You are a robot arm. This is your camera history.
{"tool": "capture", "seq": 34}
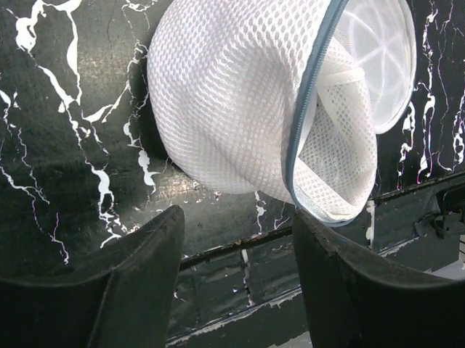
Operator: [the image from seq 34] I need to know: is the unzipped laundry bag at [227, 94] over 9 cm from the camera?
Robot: yes
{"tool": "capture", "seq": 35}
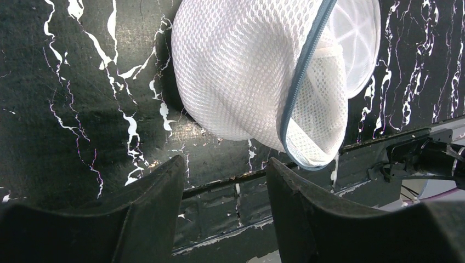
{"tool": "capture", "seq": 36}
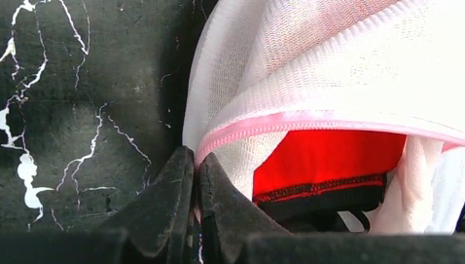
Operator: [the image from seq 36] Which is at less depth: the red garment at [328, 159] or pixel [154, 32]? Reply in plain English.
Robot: Closer: pixel [154, 32]
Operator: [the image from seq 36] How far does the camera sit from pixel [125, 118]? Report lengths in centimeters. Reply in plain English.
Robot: About 21.0 cm.
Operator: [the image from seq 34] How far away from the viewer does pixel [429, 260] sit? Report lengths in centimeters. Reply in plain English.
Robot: Pixel [429, 260] sits about 42.4 cm away.
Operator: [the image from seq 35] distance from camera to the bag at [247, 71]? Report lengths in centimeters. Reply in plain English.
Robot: Around 15.4 cm.
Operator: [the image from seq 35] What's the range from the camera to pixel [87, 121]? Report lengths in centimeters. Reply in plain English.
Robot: Roughly 20.9 cm from the viewpoint.
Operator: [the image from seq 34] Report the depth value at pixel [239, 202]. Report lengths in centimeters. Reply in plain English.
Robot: Around 28.7 cm.
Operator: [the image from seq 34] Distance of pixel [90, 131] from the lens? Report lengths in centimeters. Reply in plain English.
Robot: It's 23.0 cm away.
